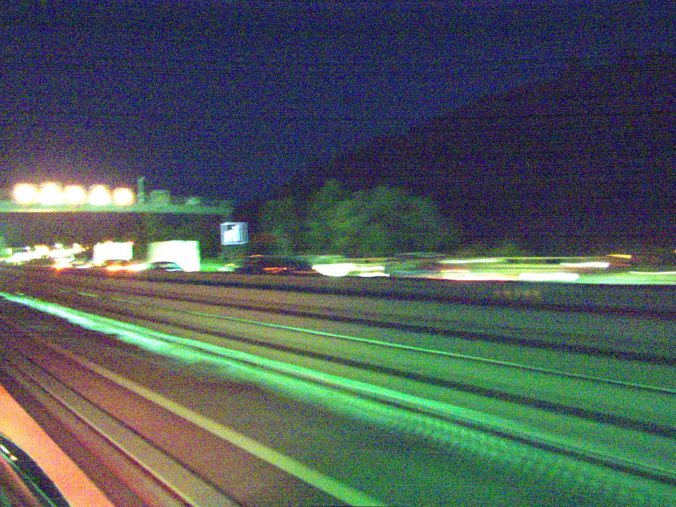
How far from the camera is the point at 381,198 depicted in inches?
1499

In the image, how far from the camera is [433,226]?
3575 cm

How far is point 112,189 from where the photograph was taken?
41584 mm

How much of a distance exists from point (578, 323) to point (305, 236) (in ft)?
151

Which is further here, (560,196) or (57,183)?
(560,196)

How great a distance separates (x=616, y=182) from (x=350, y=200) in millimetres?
54049

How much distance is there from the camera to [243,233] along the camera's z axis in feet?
166

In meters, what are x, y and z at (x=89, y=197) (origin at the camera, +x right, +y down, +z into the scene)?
(-23.31, -5.16, 40.79)

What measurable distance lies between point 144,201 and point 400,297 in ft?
152

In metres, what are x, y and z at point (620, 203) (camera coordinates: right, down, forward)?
(47.30, -8.05, 68.50)

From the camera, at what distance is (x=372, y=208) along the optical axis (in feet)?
130

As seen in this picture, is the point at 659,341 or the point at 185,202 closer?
the point at 659,341

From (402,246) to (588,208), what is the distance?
47984 mm

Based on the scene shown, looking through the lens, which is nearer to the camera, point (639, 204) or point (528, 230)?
point (639, 204)

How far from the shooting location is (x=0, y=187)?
36511mm

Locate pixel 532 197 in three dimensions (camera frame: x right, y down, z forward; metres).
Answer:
(36.93, -10.23, 78.32)

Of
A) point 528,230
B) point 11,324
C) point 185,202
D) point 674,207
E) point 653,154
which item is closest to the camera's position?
point 11,324

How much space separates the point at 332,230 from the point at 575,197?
51571mm

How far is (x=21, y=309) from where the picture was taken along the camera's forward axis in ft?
35.5

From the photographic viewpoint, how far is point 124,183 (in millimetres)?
42025

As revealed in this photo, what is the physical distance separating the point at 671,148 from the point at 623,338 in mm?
77617

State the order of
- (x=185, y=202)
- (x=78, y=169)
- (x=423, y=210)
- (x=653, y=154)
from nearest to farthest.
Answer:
(x=423, y=210) → (x=78, y=169) → (x=185, y=202) → (x=653, y=154)

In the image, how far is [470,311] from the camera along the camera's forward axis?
2401 millimetres
